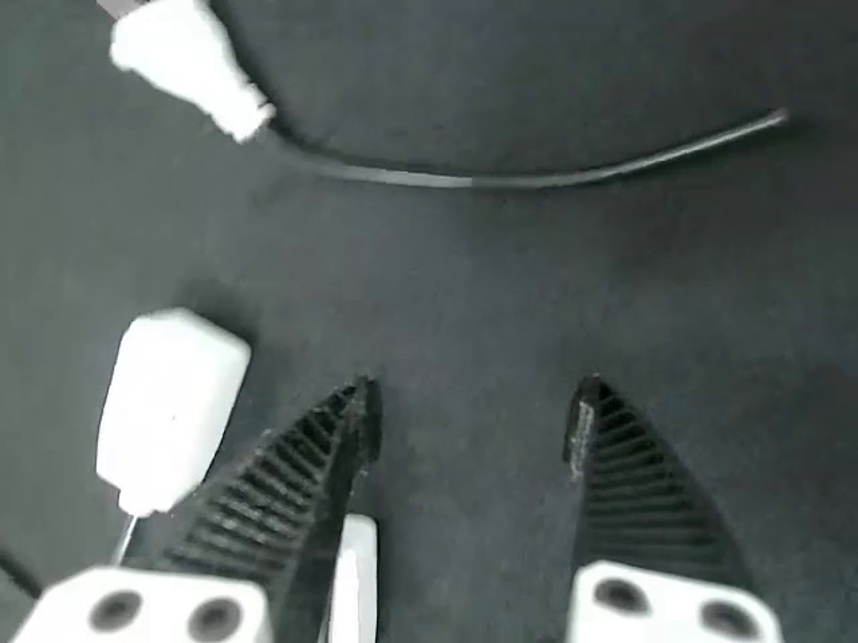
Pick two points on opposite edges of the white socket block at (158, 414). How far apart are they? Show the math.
Physical size ≈ 3.3 cm
Edge pixels: (106, 396), (221, 436)
Apparent size = √((221 - 106)² + (436 - 396)²) = 122 px
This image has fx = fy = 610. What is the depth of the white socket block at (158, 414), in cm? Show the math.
Depth = focal length · physical size / apparent size = 610 · 3.3 / 122 = 16.5 cm
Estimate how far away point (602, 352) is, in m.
0.153
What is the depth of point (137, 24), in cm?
16.2
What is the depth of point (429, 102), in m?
0.152
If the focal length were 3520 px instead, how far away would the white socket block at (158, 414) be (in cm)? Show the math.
Depth = focal length · physical size / apparent size = 3520 · 3.3 / 122 = 95.2 cm
